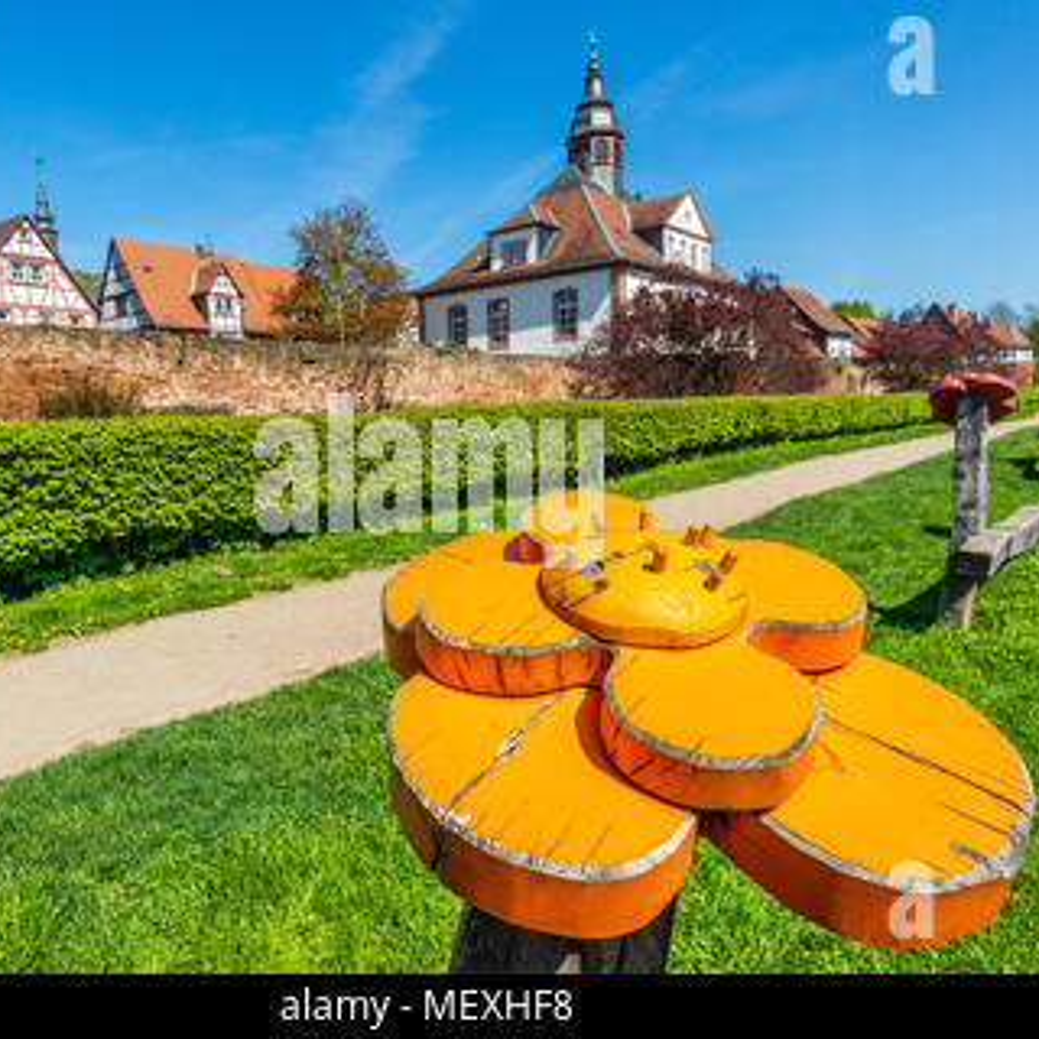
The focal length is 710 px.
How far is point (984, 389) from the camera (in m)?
3.165
